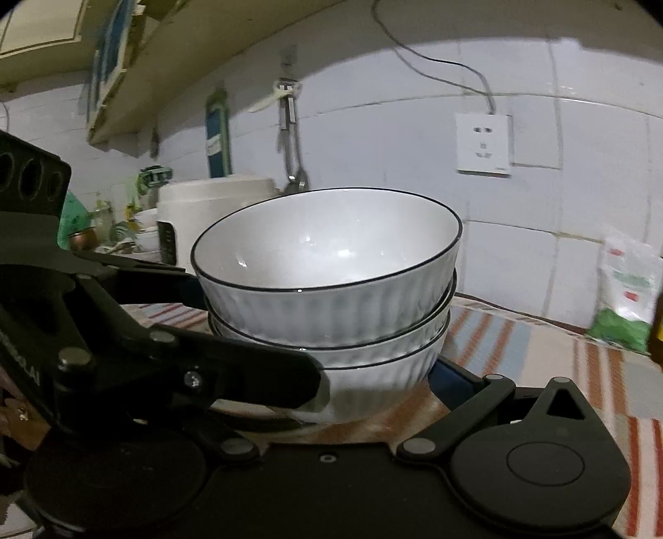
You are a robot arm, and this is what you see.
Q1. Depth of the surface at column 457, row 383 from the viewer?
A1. 102 millimeters.

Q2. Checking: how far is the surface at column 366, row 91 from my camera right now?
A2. 480 millimeters.

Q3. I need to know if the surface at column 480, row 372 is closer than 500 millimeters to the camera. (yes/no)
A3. Yes.

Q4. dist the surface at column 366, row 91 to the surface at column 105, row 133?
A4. 1466 millimeters.

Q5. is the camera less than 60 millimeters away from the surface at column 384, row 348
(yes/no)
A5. No.

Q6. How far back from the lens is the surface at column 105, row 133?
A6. 1147 millimeters.

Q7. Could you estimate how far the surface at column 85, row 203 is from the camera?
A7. 1309 millimeters.

